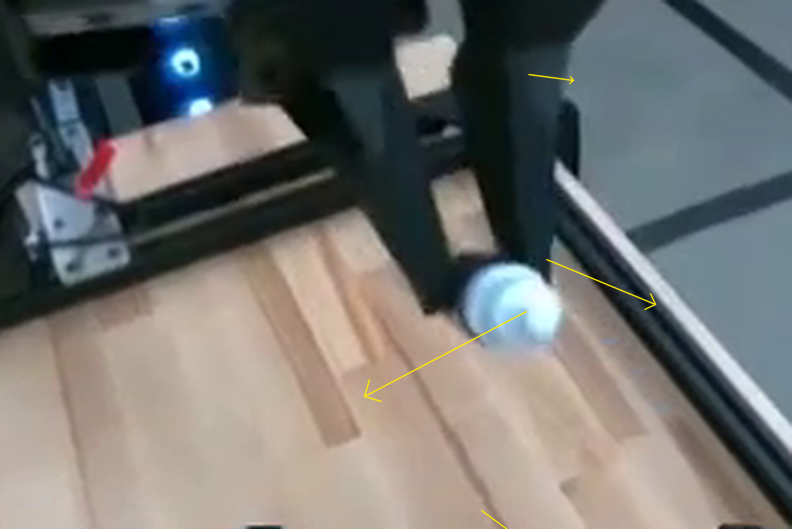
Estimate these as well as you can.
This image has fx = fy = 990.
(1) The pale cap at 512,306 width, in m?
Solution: 0.020 m.
